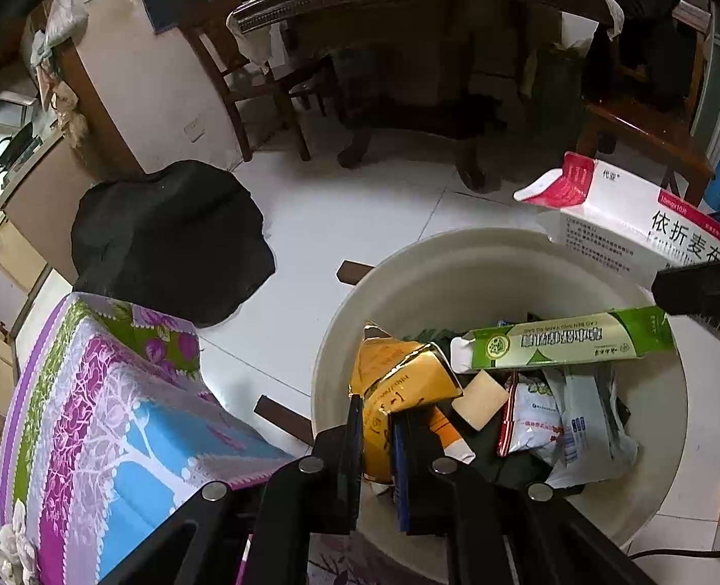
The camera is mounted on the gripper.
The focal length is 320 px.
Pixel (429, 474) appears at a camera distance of seven centimetres.
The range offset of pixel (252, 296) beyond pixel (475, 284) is sixty-two centimetres.
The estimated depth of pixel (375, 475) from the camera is ten centimetres.
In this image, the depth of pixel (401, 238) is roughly eighty-seven centimetres.
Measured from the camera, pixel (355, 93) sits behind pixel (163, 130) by twenty-three centimetres.
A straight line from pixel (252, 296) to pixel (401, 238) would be forty-five centimetres long.
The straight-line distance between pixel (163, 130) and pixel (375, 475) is one hundred forty-six centimetres.
